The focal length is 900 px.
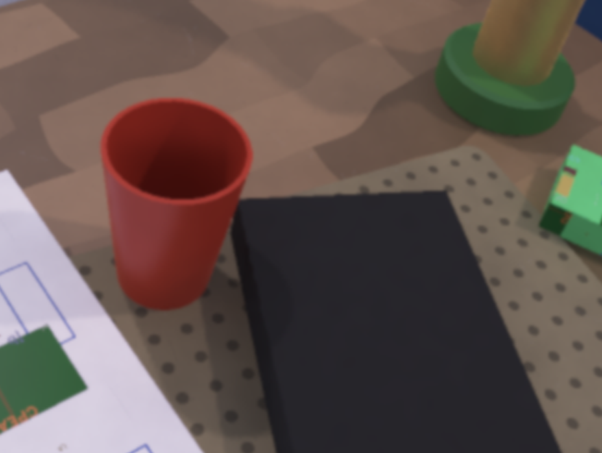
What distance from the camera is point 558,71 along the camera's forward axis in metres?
0.709

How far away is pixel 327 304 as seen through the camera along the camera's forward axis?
51.7cm

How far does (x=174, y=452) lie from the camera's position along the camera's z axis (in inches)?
18.90

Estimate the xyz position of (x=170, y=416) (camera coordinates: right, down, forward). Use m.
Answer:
(-0.070, 0.101, 0.493)

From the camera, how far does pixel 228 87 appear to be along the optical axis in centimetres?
67.9

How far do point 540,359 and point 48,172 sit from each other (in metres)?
0.334

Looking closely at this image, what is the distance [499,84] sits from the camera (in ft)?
2.243

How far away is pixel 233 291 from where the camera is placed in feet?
1.819

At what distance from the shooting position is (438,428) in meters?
0.478

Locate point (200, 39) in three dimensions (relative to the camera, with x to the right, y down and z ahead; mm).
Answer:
(-81, -149, 712)

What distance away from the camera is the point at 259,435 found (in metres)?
0.495

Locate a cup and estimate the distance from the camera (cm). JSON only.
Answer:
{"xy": [170, 167], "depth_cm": 53.0}

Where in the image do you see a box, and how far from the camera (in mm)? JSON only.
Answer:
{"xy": [385, 361], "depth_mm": 499}
